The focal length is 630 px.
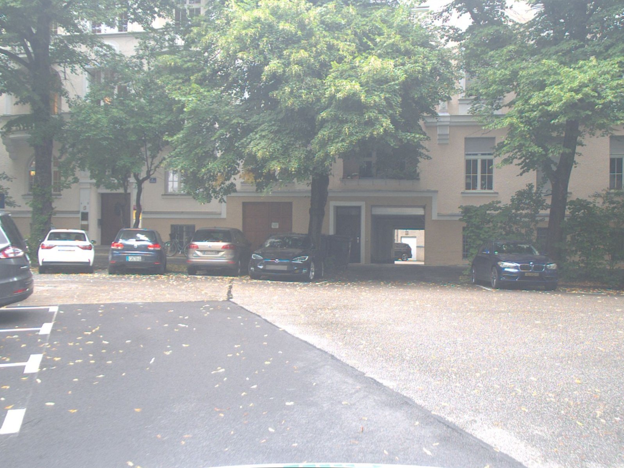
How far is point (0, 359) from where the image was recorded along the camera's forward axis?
23.8 feet

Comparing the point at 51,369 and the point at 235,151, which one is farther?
the point at 235,151

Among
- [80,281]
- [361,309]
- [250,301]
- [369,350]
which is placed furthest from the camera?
[80,281]

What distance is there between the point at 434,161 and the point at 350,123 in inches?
518

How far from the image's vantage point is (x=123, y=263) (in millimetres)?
19913

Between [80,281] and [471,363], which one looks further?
[80,281]

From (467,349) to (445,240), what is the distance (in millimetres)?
21027

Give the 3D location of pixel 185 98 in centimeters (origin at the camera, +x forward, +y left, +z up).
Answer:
(2016, 407, 416)

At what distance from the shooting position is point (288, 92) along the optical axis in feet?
55.6

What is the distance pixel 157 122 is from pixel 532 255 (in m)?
12.7

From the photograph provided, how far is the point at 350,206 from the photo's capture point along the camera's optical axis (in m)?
29.8

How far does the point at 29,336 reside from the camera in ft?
28.7

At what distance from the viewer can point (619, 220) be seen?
22.7 metres

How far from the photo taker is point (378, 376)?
6.54 m

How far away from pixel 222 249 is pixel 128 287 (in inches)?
191

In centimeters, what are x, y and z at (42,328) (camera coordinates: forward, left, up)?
(931, 402, -135)

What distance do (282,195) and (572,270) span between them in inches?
525

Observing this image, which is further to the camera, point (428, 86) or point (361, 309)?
point (428, 86)

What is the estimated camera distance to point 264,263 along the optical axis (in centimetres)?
1898

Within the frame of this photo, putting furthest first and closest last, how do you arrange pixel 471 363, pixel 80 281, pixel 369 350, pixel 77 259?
pixel 77 259 → pixel 80 281 → pixel 369 350 → pixel 471 363

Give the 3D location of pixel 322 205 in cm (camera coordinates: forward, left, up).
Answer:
(2363, -39, 102)

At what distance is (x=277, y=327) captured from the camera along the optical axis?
9409 mm

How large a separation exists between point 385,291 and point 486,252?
5.04m
